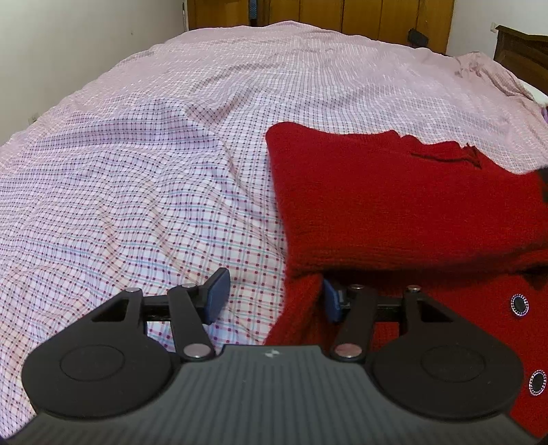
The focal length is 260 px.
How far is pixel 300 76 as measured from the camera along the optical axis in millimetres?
473

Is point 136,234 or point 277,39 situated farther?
point 277,39

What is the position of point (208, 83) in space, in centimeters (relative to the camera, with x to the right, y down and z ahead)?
(-12.2, -24.6, 43.0)

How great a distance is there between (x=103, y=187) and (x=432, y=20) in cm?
315.2

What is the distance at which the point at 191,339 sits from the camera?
6.5 centimetres

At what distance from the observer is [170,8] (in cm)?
223.7

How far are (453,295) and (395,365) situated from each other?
15.2cm

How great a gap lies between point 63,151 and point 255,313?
0.36 metres

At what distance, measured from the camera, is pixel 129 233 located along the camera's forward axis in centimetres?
19.7

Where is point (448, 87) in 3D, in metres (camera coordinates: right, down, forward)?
(0.502, -0.368, 0.548)

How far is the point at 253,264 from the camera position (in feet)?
0.59

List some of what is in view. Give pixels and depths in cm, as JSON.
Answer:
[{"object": "bed", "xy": [171, 154], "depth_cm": 27.9}]

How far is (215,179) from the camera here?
241mm

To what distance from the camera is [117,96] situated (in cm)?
41.5

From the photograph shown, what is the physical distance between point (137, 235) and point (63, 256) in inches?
3.25

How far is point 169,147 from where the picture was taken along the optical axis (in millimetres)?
288

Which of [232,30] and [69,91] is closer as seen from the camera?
[232,30]

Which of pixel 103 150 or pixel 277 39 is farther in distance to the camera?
pixel 277 39
